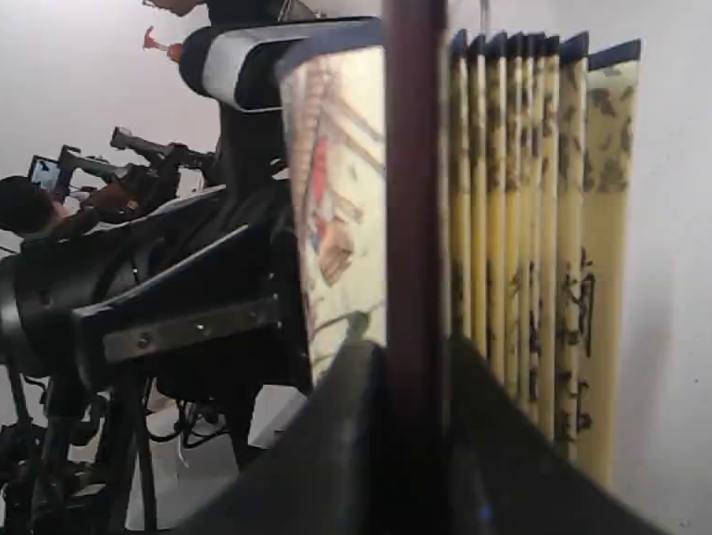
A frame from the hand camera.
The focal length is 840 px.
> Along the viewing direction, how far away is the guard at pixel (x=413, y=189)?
4.0 inches
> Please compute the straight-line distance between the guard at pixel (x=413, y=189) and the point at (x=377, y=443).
1.2 inches
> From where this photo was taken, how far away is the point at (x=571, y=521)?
2.8 inches
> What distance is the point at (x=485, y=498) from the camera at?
3.0 inches
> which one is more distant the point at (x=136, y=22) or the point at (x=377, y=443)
the point at (x=136, y=22)
